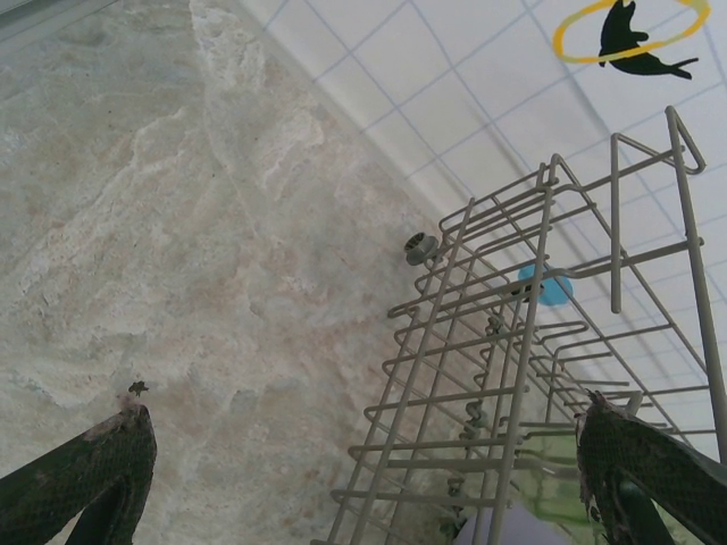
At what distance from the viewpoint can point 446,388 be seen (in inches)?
16.77

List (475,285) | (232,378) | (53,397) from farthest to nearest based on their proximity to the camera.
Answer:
(475,285) → (232,378) → (53,397)

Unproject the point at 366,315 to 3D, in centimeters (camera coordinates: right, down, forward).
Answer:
(0.4, 3.6, 39.4)

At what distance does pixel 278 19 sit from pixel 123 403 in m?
0.38

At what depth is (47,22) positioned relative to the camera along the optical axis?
0.29m

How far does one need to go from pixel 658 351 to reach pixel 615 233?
1.533ft

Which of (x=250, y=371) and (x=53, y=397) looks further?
(x=250, y=371)

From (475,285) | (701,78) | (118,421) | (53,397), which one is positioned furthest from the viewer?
(475,285)

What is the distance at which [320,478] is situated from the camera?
31.3cm

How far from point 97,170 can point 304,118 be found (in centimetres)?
20.1

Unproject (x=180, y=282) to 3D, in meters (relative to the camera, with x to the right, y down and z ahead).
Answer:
(-0.119, 0.005, 0.291)

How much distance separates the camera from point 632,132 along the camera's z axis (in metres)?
0.42

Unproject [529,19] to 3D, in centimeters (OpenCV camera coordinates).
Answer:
(14.3, -21.7, 37.5)

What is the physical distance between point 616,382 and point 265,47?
67.7cm

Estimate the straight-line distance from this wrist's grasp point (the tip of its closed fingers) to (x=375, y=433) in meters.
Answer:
0.28

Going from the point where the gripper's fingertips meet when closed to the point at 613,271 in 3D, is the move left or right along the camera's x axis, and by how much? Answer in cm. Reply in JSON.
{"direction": "right", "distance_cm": 13.4}

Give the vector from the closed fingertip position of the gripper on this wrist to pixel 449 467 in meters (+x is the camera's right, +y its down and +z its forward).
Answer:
(0.042, 0.063, 0.126)

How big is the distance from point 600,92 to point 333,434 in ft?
1.24

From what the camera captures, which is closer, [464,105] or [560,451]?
[560,451]

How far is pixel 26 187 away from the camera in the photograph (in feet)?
0.82

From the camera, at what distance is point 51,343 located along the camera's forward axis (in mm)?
233

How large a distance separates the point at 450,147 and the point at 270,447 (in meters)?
0.36

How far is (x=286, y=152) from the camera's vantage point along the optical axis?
39.2cm

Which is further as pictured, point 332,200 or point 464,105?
point 464,105

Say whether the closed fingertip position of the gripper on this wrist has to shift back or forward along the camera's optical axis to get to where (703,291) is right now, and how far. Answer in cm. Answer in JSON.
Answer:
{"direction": "forward", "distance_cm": 9.9}

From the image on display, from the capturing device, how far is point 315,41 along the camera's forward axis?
44.6 centimetres

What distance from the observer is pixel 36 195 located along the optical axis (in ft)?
0.82
